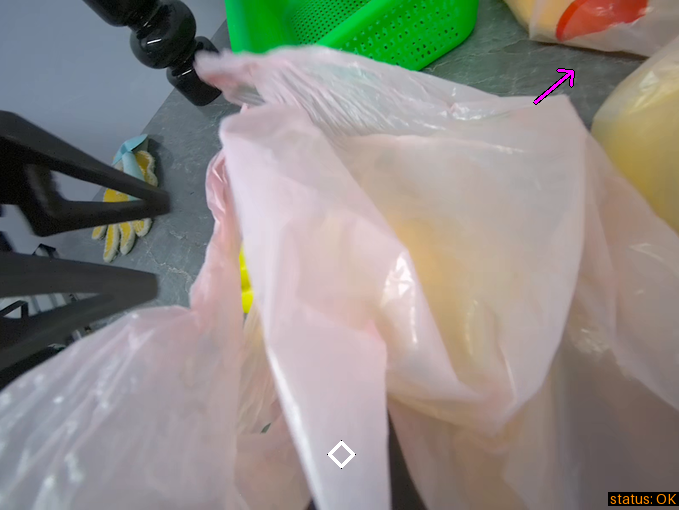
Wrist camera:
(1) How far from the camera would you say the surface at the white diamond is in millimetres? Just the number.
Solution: 75
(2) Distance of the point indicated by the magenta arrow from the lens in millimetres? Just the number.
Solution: 216
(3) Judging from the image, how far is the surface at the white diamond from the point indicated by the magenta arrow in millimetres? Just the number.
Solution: 304
